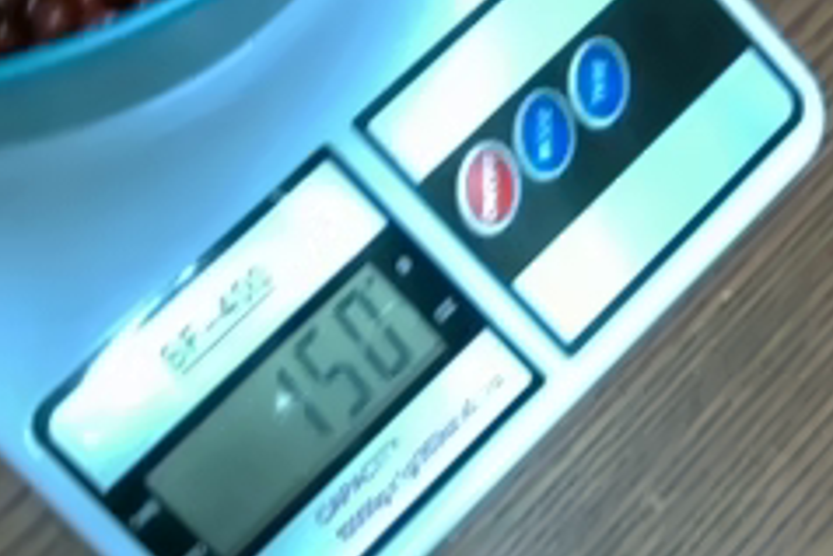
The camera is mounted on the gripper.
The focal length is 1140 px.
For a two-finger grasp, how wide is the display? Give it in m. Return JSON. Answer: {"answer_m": 0.020}
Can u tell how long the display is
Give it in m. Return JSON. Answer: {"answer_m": 0.052}
